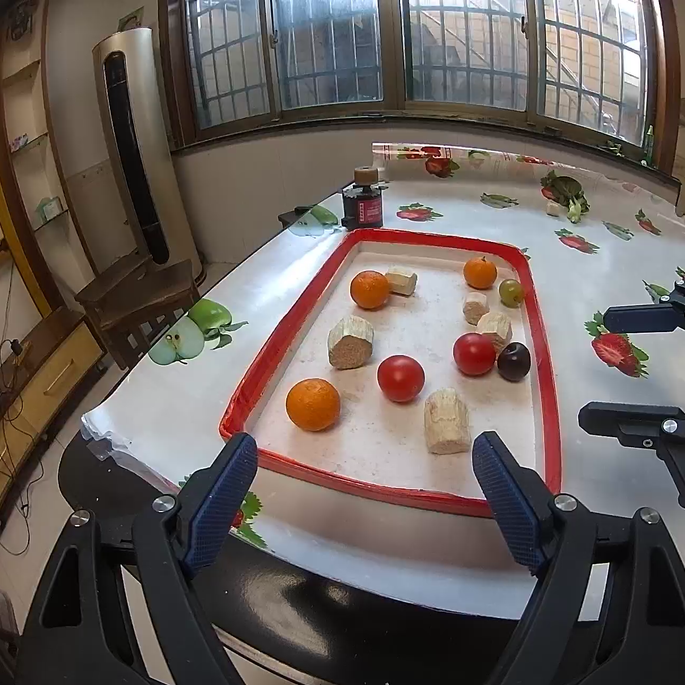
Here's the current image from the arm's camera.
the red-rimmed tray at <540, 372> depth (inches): 8.6
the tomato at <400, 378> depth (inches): 8.3
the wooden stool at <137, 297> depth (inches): 38.1
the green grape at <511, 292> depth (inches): 11.5
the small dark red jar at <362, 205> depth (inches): 16.8
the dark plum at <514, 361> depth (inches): 8.8
